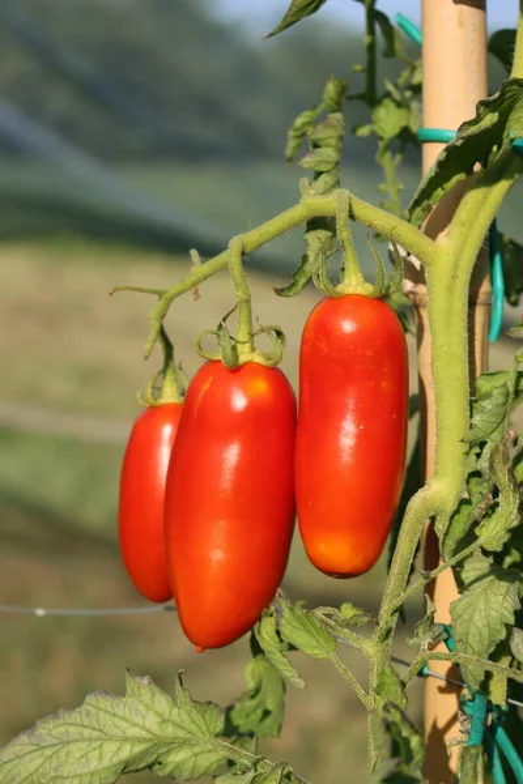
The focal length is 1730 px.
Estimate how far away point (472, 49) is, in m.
0.611
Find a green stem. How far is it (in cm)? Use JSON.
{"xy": [283, 228], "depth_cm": 58.6}
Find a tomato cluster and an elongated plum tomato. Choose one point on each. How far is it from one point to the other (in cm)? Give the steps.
Tomato cluster: at (268, 472), depth ≈ 58.6 cm
Elongated plum tomato: at (230, 499), depth ≈ 58.5 cm
Difference in the image plane ≈ 1.6 cm
Depth difference = 58.6 − 58.5 = 0.1 cm
Distance = √(difference in the image plane² + depth difference²) = √(1.6² + 0.1²) = 1.6 cm
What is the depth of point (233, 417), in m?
0.585
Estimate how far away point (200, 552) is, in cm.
59.0
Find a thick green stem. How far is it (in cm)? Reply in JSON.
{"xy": [241, 298], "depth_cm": 59.1}
